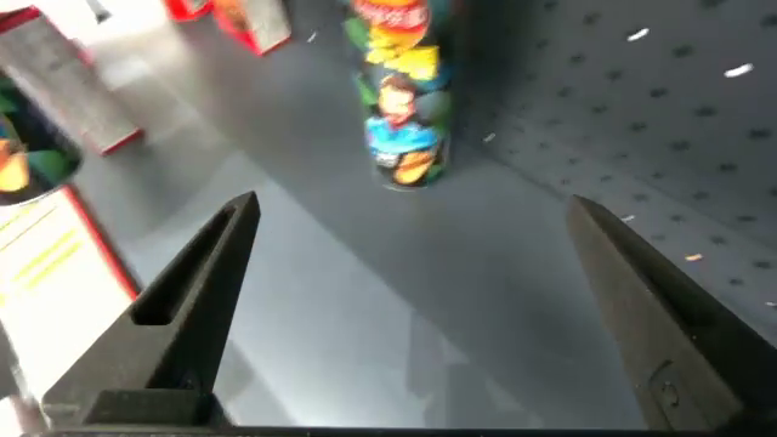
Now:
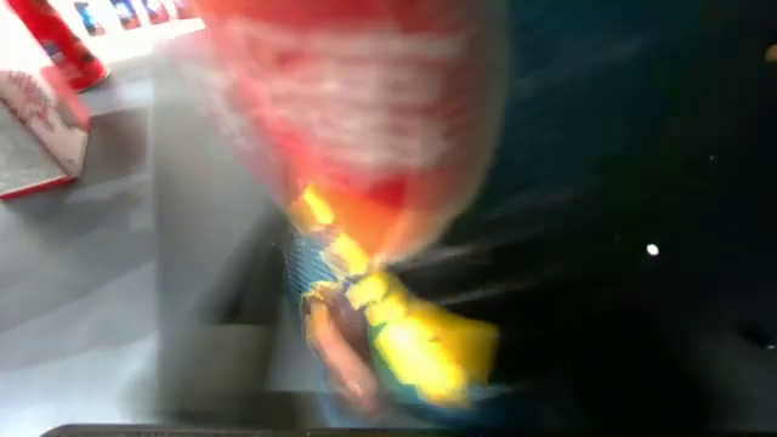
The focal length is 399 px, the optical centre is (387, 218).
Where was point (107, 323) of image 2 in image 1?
[226, 194]
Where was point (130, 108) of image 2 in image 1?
[129, 80]
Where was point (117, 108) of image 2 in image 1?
[118, 83]
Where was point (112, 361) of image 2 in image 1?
hidden
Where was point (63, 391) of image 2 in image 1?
hidden
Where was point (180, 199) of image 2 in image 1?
[217, 125]
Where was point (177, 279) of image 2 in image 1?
[250, 164]
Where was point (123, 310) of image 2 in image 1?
[230, 186]
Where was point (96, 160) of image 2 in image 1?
[136, 120]
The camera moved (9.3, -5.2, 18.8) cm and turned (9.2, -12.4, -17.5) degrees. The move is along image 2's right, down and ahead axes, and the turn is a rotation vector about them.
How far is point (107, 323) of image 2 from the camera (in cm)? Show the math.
Same point in image 1: (226, 194)
Lens distortion: small
Without the rotation = (226, 194) rotated by (-9.2, 12.4, 17.5) degrees = (323, 225)
Disparity in x = 323 - 107 = 216 px
Pixels from centre = 323 - 387 = -64 px
Depth = (focal length * move right - pixels from centre * move ahead) / disparity = (399 * 9.3 - (-64) * 18.8) / 216 = (3710.7 - (-1203.2)) / 216 = 4913.9 / 216 = 22.7 cm
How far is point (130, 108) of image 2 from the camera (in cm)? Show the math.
Same point in image 1: (129, 80)
Lens distortion: small
Without the rotation = (129, 80) rotated by (-9.2, 12.4, 17.5) degrees = (281, 109)
Disparity in x = 281 - 130 = 151 px
Pixels from centre = 281 - 387 = -106 px
Depth = (focal length * move right - pixels from centre * move ahead) / disparity = (399 * 9.3 - (-106) * 18.8) / 151 = (3710.7 - (-1992.8)) / 151 = 5703.5 / 151 = 37.8 cm
